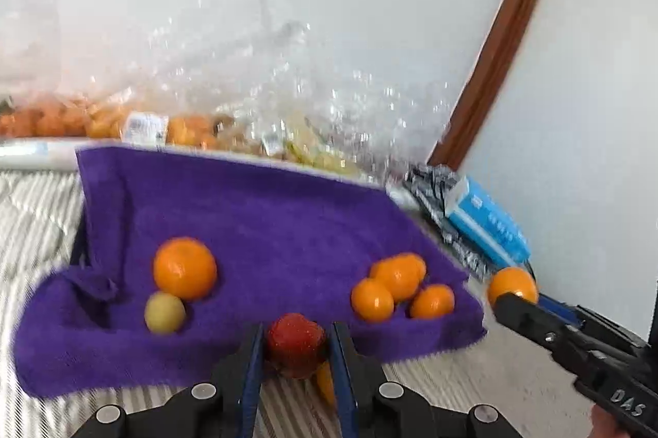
To grasp the small red strawberry, the gripper must open about 0.9 inches.
Measured from the camera, the purple terry towel is 11.7 inches away.
In the comparison between the small red strawberry and the large orange at [184, 267], the closer to the camera is the small red strawberry.
